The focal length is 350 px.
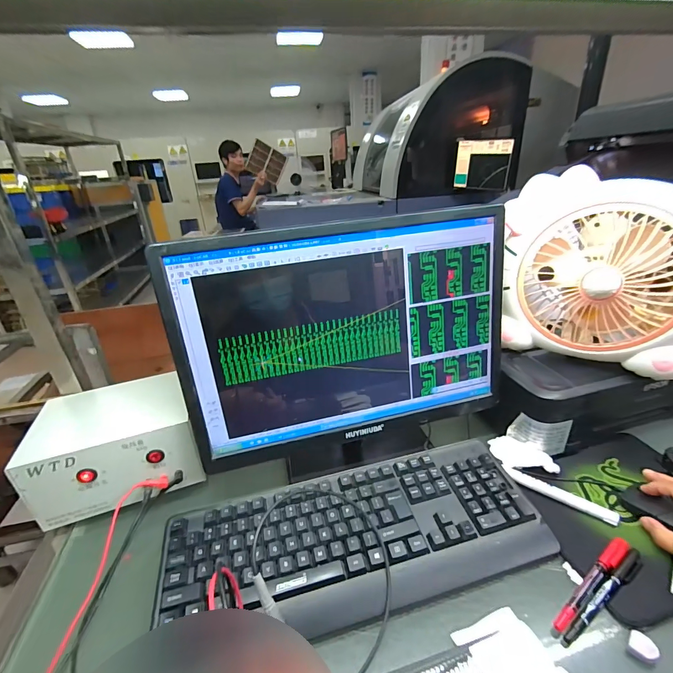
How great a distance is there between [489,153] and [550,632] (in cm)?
240.7

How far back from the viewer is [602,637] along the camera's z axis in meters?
0.327

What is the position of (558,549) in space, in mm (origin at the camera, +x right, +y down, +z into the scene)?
(256, 246, 403)

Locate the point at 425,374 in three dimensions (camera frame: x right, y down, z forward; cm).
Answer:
(12.9, 5.5, 50.5)

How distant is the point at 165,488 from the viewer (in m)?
0.482

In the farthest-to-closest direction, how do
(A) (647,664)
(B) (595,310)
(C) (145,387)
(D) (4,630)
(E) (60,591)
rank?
(C) (145,387) > (B) (595,310) > (E) (60,591) > (D) (4,630) > (A) (647,664)

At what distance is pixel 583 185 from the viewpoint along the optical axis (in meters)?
0.454

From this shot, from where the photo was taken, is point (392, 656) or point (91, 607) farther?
point (91, 607)

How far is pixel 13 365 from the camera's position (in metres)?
1.862

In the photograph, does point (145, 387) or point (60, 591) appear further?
point (145, 387)

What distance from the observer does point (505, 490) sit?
0.456 m

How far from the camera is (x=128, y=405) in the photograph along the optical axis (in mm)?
632

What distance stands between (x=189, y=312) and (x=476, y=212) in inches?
15.09

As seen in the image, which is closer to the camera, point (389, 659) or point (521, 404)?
point (389, 659)

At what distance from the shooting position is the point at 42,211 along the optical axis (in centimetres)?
215.8

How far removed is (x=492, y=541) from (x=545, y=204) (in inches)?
17.42

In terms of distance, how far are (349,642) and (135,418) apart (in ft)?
1.675

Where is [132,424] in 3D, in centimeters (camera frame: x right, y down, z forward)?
(-37.4, 16.1, 63.9)

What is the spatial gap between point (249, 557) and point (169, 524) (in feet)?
0.375

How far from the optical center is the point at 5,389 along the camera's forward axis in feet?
6.027

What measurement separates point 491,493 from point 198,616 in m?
0.354

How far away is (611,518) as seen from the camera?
432mm

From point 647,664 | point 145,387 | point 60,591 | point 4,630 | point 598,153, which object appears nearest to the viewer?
point 647,664
